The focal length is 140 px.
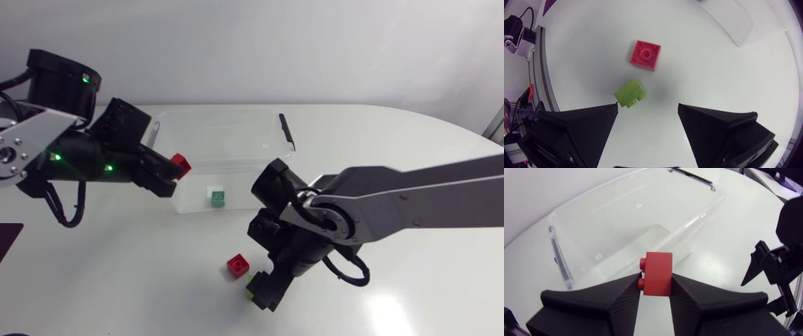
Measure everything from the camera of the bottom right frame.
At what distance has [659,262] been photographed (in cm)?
10.4

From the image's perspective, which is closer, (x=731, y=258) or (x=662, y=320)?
(x=662, y=320)

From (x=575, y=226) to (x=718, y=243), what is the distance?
0.36 m

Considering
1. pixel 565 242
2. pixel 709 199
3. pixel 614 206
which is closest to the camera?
pixel 565 242

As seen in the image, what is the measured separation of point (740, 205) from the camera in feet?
1.54

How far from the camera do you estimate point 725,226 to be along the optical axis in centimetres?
39.8

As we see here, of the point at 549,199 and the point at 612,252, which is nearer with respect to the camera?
the point at 612,252

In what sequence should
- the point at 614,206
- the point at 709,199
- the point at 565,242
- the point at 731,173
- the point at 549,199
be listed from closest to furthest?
the point at 565,242, the point at 709,199, the point at 614,206, the point at 549,199, the point at 731,173

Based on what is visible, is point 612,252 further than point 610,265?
Yes

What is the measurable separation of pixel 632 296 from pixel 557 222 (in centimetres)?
20.7

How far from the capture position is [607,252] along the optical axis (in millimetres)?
350

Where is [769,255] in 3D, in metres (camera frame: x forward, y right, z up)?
(0.181, 0.210, -0.013)

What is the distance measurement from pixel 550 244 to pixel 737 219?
2.186ft

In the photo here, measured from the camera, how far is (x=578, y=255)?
24.6cm

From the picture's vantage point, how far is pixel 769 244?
351mm

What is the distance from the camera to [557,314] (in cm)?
3.8

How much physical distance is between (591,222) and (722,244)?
34.6 centimetres

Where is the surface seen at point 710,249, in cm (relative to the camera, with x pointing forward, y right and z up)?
(35.0, 15.4, 0.6)

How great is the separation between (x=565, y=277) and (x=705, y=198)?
0.27 metres

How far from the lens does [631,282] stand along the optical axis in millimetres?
79

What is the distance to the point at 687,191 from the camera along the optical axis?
27.0cm

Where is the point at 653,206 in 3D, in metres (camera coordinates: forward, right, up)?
(0.345, 0.000, 0.118)

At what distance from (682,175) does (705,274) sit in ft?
0.77
